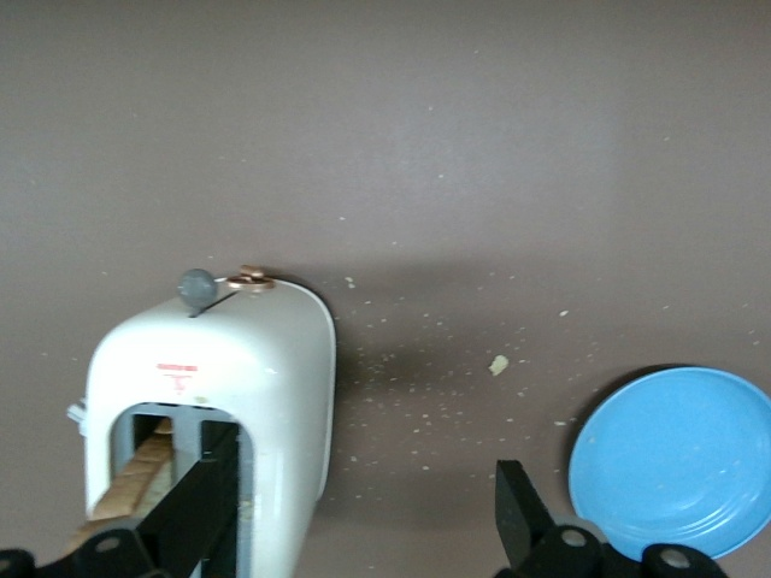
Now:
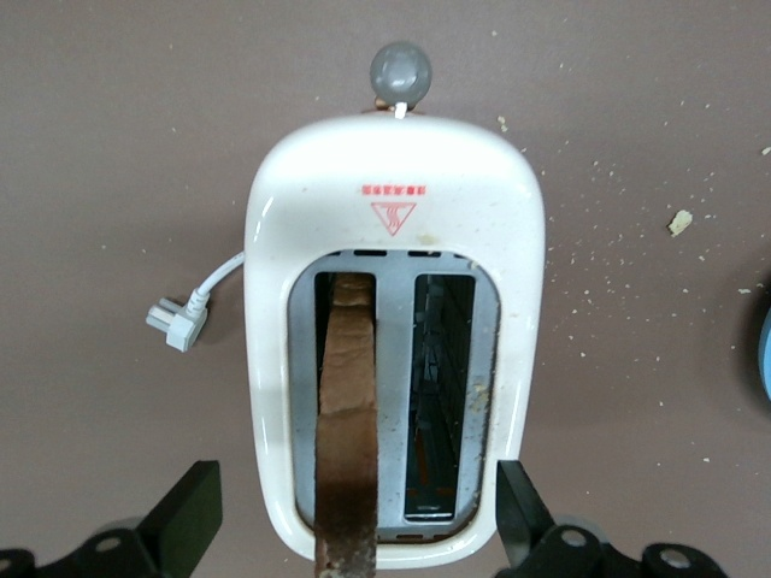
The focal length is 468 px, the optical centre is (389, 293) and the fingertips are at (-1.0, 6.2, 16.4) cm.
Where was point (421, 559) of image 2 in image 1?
out of view
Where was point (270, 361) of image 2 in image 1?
[97, 472]
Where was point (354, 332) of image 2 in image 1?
[148, 459]
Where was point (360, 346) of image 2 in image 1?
[144, 470]
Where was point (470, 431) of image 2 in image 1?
[242, 534]
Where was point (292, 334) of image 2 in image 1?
[114, 453]
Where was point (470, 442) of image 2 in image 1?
[243, 542]
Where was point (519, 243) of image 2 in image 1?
[265, 406]
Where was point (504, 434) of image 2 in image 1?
[265, 539]
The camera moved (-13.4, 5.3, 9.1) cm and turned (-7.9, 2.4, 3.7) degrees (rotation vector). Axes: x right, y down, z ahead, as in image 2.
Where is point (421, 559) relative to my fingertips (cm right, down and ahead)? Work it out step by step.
Match in image 1: out of view, so can't triangulate
Estimated depth ≈ 23.3 cm
Right of the camera = (x − centre x) × depth ÷ focal length = (421 − 389) × 23.3 ÷ 468 = 1.6 cm
Down from the camera = (y − centre y) × depth ÷ focal length = (559 − 293) × 23.3 ÷ 468 = 13.2 cm
From the fingertips = (right, down, depth) − fingertips = (1.6, 13.2, 23.3) − (-1.0, 6.2, 16.4) = (2.6, 7.0, 6.9) cm
Between the fingers? no
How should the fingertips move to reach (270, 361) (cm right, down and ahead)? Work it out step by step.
Match in image 1: (97, 472)
Lens distortion: small
With the camera's turn undone = (97, 472) rotated by (7.9, -2.4, -3.7) degrees = (93, 423)
Disparity in x = 93 − 270 = -177 px
Pixels from centre = 93 − 389 = -296 px
Depth = (focal length × move right − pixels from centre × move ahead) ÷ disparity = (468 × (-13.4) − (-296) × 9.1) ÷ (-177) = (-6271.2 − (-2693.6)) ÷ (-177) = -3577.6 ÷ (-177) = 20.2 cm
Right of the camera = (x − centre x) × depth ÷ focal length = (270 − 389) × 20.2 ÷ 468 = -5.1 cm
Down from the camera = (y − centre y) × depth ÷ focal length = (361 − 293) × 20.2 ÷ 468 = 2.9 cm
From the fingertips = (right, down, depth) − fingertips = (-5.1, 2.9, 20.2) − (-1.0, 6.2, 16.4) = (-4.1, -3.3, 3.8) cm
Between the fingers? no
